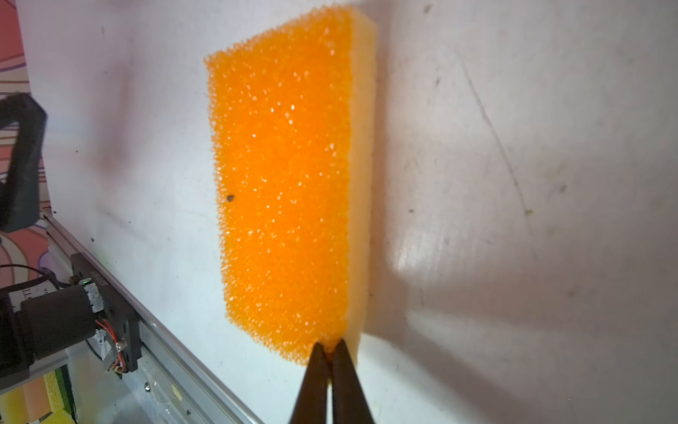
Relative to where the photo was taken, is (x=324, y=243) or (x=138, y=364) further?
(x=138, y=364)

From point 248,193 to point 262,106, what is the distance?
0.103 feet

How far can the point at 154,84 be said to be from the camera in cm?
17.0

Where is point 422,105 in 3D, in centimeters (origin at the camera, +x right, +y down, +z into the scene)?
(2.7, -3.2, 8.4)

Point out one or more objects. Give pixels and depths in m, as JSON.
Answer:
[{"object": "orange sponge", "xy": [287, 178], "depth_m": 0.088}]

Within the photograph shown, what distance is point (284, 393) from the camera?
0.151m

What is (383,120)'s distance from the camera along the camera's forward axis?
0.092m

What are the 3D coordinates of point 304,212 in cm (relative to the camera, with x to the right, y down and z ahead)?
(-1.2, 0.0, 8.6)

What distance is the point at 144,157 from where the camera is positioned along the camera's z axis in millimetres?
197

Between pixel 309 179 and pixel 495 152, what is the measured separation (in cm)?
5.6

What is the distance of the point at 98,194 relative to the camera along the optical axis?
0.901 ft

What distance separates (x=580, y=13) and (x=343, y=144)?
63mm

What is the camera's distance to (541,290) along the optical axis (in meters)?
0.078

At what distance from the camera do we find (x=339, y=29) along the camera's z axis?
6.8 cm

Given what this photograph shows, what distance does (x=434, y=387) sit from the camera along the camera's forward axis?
0.101 meters

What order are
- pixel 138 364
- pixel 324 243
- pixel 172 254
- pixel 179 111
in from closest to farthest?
pixel 324 243 → pixel 179 111 → pixel 172 254 → pixel 138 364

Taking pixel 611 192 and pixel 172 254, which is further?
pixel 172 254

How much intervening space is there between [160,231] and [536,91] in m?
0.242
